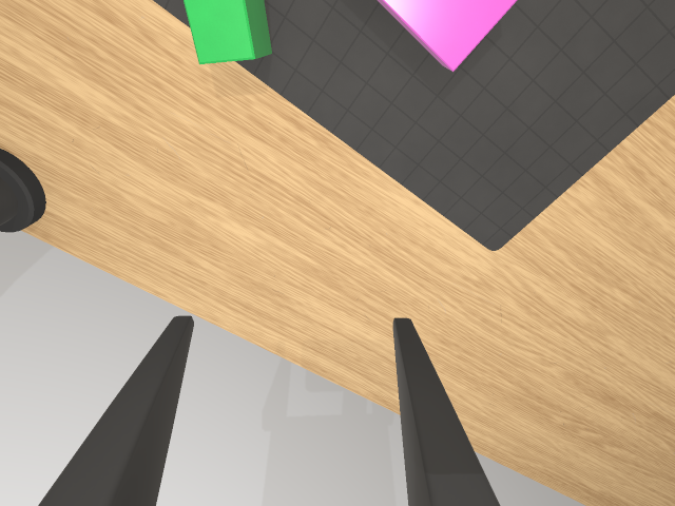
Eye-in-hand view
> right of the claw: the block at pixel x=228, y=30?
Nope.
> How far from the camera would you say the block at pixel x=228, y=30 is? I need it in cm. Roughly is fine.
Approx. 26cm.
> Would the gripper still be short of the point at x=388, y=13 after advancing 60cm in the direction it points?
Nope.
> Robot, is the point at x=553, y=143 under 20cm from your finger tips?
Nope.
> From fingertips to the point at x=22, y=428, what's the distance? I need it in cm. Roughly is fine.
Approx. 42cm.
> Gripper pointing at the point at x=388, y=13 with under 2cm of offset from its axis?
Nope.
